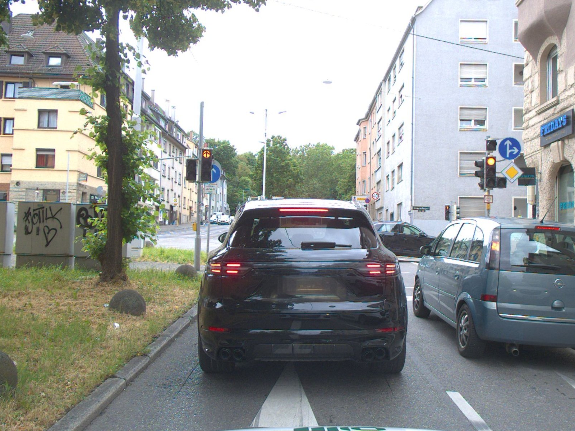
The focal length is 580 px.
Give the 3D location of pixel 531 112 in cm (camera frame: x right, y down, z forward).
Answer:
(744, -298, 1739)

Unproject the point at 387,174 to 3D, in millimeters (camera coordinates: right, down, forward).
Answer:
(8389, -3335, 48535)

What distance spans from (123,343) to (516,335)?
416 centimetres

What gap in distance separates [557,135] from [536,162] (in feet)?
6.37

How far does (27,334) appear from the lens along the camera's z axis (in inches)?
246

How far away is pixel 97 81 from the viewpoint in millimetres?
9807

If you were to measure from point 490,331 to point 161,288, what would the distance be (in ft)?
19.4

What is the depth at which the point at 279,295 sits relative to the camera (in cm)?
476

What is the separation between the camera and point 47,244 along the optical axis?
12519 millimetres

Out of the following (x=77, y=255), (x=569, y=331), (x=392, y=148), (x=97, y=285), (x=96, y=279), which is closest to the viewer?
(x=569, y=331)

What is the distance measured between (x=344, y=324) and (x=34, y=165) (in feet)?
155

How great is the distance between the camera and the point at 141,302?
7.85 metres

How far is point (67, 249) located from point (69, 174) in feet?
120

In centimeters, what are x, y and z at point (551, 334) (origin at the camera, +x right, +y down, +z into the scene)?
(278, 120, 602)

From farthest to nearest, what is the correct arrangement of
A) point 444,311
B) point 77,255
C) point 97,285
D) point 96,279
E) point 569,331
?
point 77,255 → point 96,279 → point 97,285 → point 444,311 → point 569,331

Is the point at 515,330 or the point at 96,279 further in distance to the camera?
the point at 96,279

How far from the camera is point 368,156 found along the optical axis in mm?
63789

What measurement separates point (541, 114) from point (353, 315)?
555 inches

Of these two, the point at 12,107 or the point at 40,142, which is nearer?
the point at 40,142

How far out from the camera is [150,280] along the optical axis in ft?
35.4

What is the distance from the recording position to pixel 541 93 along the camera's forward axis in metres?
16.7

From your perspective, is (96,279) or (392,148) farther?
(392,148)

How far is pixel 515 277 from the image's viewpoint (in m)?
6.12
